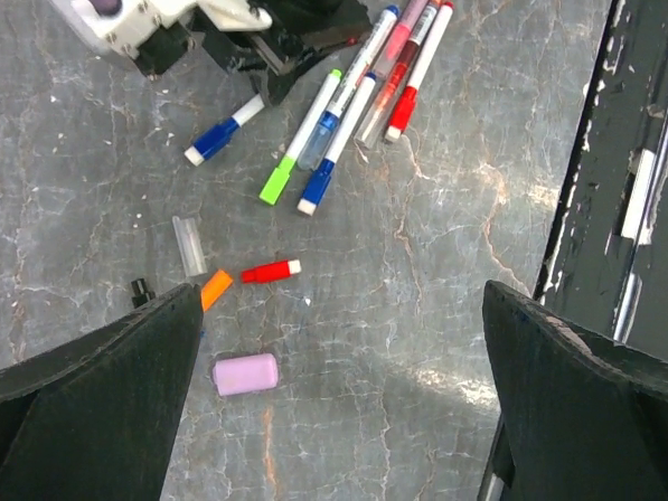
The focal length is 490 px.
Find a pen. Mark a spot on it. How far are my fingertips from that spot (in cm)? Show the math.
Where the fingertips would meet: at (340, 294), depth ≈ 14.9 cm
Pen: at (403, 110), depth ≈ 34.2 cm
Ahead = object depth - fingertip depth = 34.2 - 14.9 = 19.3 cm
Right of the fingertips ≈ 4.2 cm
Down from the fingertips ≈ -10.6 cm
Straight-line distance = √(ahead² + right² + down²) = √(19.3² + 4.2² + (-10.6)²) = 22.4 cm
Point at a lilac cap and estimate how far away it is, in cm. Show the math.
Position in the image: (245, 375)
Edge pixels: (214, 379), (278, 369)
Span in pixels = √((278 - 214)² + (379 - 369)²) = 65 px
Real span ≈ 4.3 cm
Depth = focal length × real span / span in pixels = 490 × 4.3 / 65 = 32.4 cm
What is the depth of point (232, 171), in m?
0.34
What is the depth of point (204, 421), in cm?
33.6
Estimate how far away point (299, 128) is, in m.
0.35
